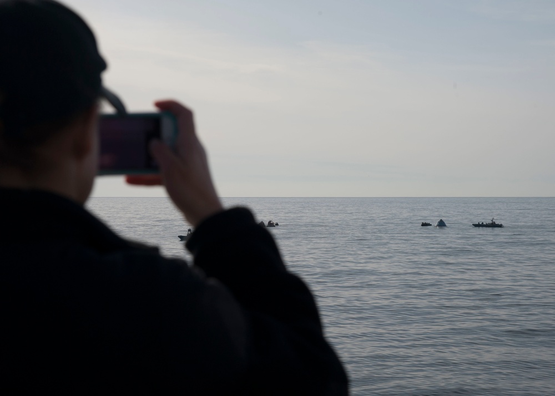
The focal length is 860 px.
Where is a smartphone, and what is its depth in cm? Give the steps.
Position in the image: (132, 141)
Endpoints: (99, 160), (175, 118)
Apparent size = sqrt((175 - 99)^2 + (160 - 118)^2) = 87 px
True size: about 10.2 cm
Depth = focal length * true size / apparent size = 860 * 10.2 / 87 = 100.8 cm
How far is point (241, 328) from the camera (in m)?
0.856
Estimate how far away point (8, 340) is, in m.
0.819
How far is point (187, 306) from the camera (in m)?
0.831
